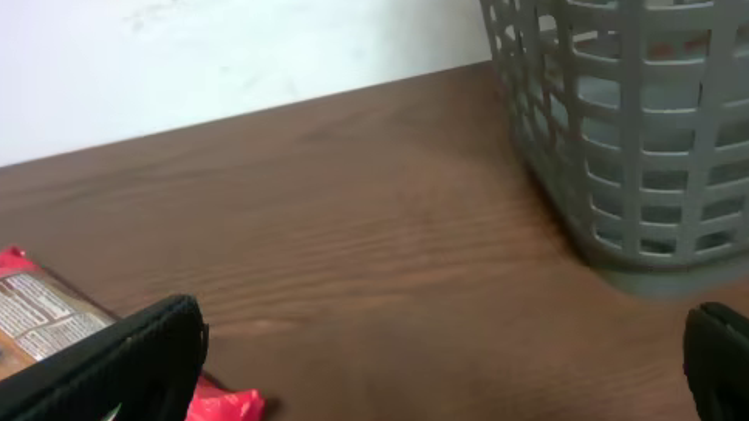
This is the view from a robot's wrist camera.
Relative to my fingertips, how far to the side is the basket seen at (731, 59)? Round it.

For the basket: 11 cm to the right.

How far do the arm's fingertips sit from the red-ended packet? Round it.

34 cm.

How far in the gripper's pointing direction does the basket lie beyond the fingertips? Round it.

11 cm.

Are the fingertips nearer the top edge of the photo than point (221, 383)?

Yes.

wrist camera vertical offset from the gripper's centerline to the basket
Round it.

Move 2 cm up.

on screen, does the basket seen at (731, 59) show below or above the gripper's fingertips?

In the image, the basket seen at (731, 59) is above the gripper's fingertips.

